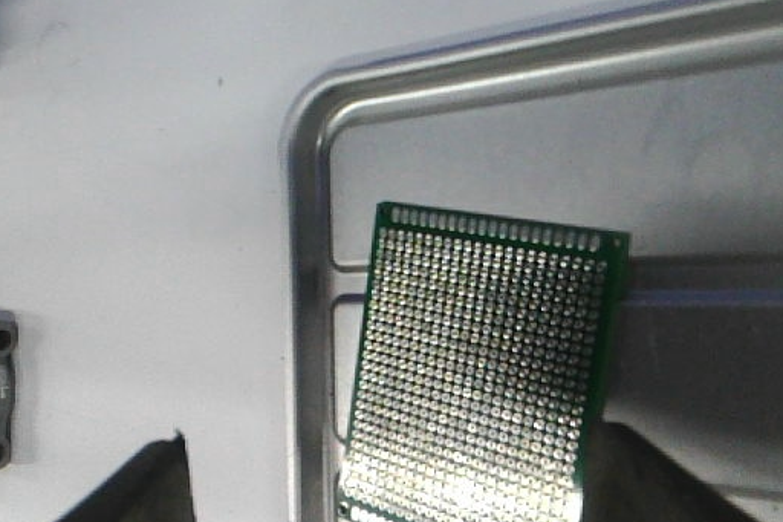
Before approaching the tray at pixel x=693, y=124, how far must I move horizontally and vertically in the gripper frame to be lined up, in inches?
Move 2.3 inches to the right and 1.9 inches up.
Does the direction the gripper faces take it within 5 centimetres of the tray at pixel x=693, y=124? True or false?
false
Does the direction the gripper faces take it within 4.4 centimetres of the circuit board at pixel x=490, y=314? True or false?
true
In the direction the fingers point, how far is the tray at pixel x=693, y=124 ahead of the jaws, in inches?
Still 2.0 inches.
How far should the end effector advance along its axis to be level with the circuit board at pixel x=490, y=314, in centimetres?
The circuit board at pixel x=490, y=314: 5.8 centimetres.
